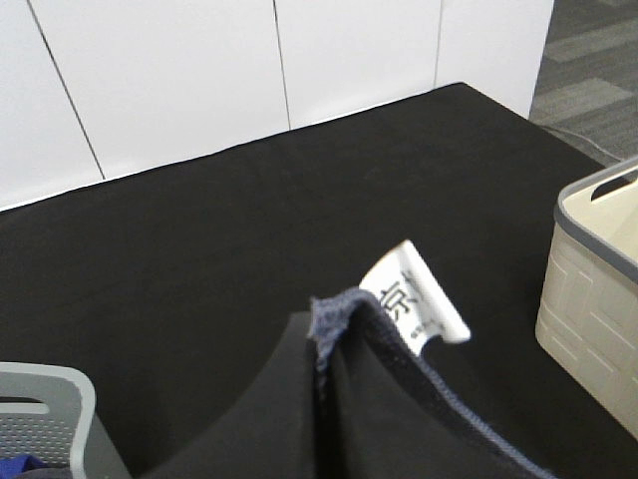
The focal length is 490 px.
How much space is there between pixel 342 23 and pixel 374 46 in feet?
0.312

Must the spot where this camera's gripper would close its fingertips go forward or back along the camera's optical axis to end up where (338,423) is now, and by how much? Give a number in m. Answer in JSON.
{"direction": "back", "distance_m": 0.039}

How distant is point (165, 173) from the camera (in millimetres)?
982

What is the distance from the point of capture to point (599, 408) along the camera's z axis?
0.549 m

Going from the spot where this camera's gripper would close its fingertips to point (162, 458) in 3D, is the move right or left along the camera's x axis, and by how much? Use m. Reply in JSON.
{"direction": "left", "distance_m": 0.169}

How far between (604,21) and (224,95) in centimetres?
301.2

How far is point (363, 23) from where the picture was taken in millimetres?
1007

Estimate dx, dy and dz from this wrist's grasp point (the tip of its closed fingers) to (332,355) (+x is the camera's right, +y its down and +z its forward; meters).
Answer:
(0.003, -0.005, -0.025)

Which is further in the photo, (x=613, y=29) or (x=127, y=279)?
(x=613, y=29)

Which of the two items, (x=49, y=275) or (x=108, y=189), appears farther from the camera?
(x=108, y=189)

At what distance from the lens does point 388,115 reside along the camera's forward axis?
1.089 metres

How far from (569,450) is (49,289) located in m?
0.724

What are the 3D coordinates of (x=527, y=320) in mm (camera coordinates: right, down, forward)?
(274, 134, 645)

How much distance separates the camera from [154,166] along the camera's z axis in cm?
101.5

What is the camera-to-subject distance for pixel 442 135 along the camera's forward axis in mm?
1006

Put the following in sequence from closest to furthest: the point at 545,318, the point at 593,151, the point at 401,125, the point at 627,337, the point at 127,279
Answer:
1. the point at 627,337
2. the point at 545,318
3. the point at 127,279
4. the point at 401,125
5. the point at 593,151

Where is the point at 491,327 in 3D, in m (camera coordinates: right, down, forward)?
(0.227, 0.143, 0.642)

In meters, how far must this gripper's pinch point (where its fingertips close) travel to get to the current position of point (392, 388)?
0.040

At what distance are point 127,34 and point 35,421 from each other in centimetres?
64.7

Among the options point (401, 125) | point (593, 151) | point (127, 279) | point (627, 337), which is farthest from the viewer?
point (593, 151)

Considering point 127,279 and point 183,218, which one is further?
point 183,218

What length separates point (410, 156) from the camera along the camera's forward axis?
3.146 feet

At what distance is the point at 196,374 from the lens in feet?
2.041

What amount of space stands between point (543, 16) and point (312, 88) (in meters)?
0.615

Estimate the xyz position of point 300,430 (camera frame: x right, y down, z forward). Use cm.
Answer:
(-0.2, 3.0, 7.1)

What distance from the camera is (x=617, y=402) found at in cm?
52.7

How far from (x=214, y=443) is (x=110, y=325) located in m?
0.695
